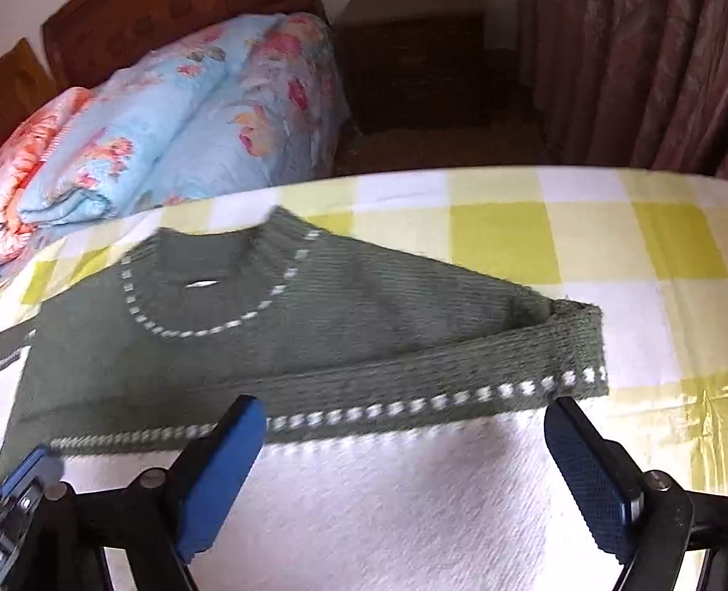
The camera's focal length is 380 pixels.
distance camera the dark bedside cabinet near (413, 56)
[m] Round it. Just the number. 1.02
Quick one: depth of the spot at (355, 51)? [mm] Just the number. 1045
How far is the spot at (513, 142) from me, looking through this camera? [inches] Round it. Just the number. 43
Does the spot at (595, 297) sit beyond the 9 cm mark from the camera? Yes
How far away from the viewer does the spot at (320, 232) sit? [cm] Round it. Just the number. 20
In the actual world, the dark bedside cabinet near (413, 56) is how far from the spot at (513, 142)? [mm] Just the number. 425
